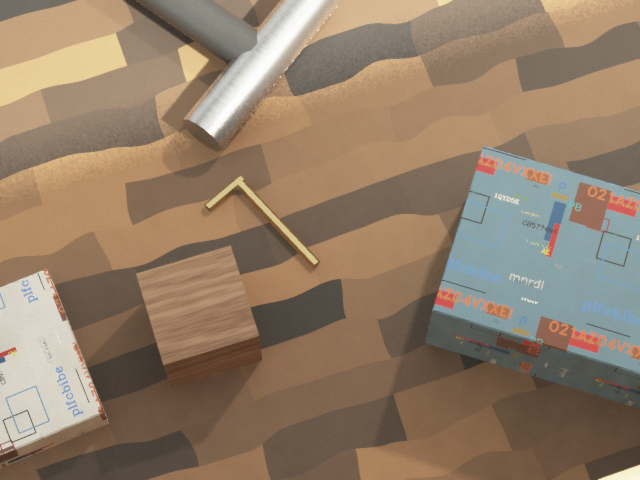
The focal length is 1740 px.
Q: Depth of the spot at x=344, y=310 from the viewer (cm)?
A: Looks like 93.1 cm.
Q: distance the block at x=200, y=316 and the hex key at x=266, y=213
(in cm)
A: Around 8.9 cm, point to point.
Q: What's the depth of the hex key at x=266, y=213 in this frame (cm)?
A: It's 94.2 cm away.
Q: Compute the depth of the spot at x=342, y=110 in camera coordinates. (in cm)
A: About 96.6 cm.
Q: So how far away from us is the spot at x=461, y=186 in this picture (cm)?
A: The depth is 95.3 cm.
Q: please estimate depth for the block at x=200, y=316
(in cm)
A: The camera is 87.7 cm from the block at x=200, y=316.
